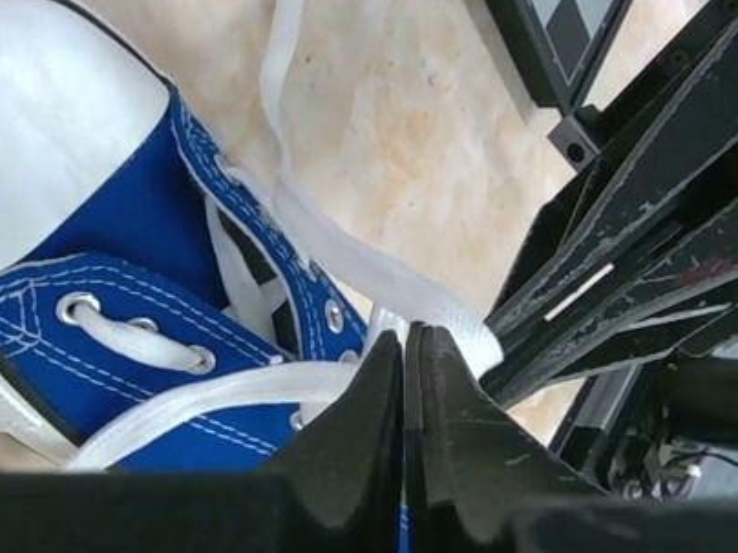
the spot at pixel (466, 70) distance to camera (meters)	0.363
nearest to cam (the spot at pixel (501, 479)|the spot at pixel (192, 84))	spot at pixel (501, 479)
sensor-to-spot at pixel (629, 342) distance (meters)	0.201
